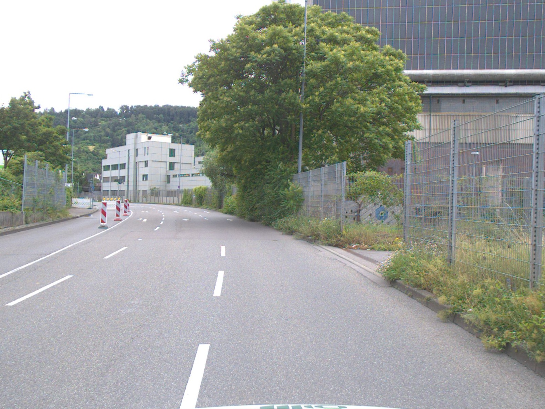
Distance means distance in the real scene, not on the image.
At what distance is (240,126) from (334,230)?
1170 centimetres

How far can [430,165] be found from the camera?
1012 centimetres

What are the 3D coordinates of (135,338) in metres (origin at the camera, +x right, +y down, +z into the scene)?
(-1.57, 1.46, 6.32)

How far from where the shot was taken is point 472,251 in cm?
819

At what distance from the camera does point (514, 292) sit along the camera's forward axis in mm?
6741

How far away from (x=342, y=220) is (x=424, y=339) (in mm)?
11823

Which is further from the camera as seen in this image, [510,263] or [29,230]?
[29,230]

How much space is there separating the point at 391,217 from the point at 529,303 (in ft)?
50.6

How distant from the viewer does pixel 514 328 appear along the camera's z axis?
5.85 meters

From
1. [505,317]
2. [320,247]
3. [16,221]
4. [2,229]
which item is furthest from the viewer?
[16,221]

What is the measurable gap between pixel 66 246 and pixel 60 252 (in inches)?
74.2

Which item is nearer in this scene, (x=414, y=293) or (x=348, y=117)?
(x=414, y=293)

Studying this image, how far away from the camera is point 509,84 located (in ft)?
229

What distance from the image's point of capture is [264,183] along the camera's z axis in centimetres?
3223

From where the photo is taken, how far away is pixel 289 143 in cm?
3266

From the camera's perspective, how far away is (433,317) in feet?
24.4

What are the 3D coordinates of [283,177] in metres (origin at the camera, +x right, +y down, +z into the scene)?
(0.57, -1.32, 28.15)

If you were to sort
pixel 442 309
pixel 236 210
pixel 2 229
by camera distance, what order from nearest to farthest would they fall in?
pixel 442 309 < pixel 2 229 < pixel 236 210

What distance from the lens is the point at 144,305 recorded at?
26.9 feet

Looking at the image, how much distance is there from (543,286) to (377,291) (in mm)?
3667

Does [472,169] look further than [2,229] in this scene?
No

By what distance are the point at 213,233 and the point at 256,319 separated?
57.7ft

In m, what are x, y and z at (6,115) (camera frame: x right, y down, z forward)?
(-17.51, -5.59, 36.26)
